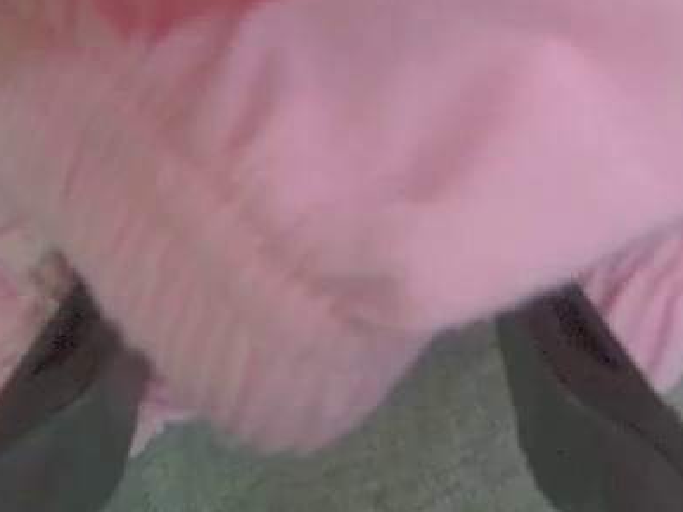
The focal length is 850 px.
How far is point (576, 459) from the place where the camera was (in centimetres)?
8.3

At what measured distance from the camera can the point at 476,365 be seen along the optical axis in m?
0.109

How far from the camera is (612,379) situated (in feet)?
0.281

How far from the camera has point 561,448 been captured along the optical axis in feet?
0.284

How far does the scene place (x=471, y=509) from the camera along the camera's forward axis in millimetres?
110

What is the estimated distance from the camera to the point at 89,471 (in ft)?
0.274
